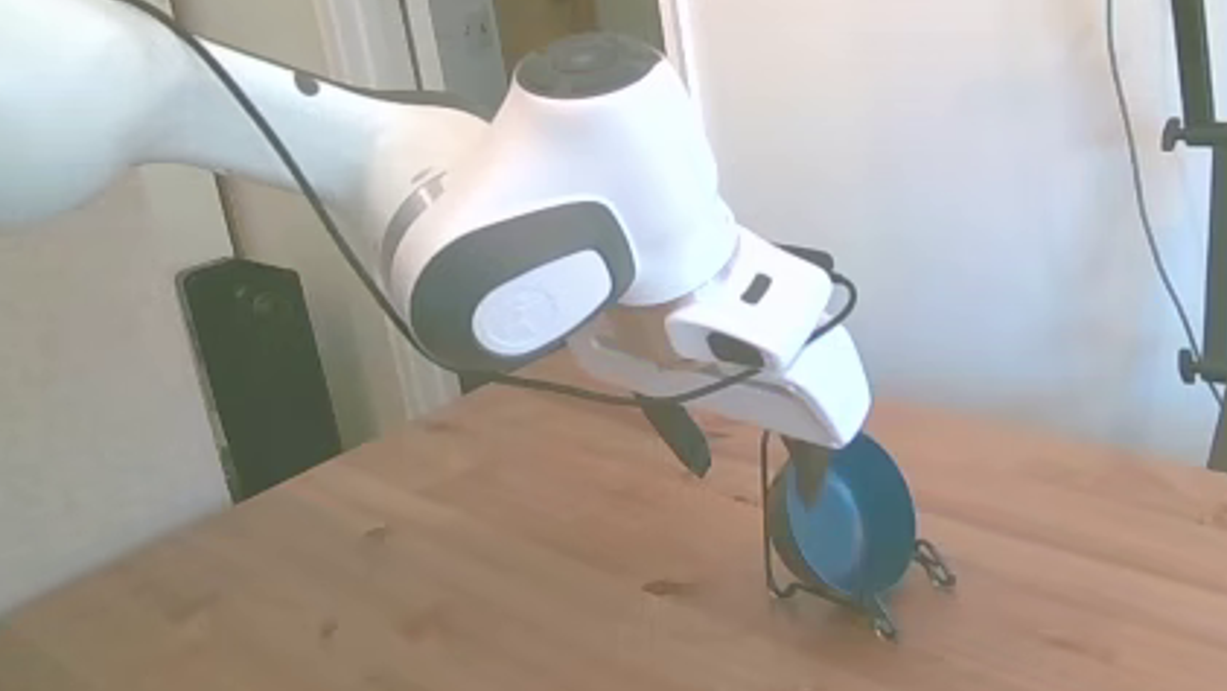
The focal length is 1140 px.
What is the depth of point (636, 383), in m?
0.720
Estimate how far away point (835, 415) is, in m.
0.629
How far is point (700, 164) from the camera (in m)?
0.582
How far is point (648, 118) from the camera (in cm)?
54.7
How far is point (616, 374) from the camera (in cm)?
72.6
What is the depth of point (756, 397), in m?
0.658
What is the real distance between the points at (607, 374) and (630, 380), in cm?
2.0
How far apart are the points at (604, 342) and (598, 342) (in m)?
0.004
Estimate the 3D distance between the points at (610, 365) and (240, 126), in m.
0.269
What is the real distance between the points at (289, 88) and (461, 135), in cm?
8.6
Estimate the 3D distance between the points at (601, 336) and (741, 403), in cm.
10.1
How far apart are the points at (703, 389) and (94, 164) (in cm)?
35.3
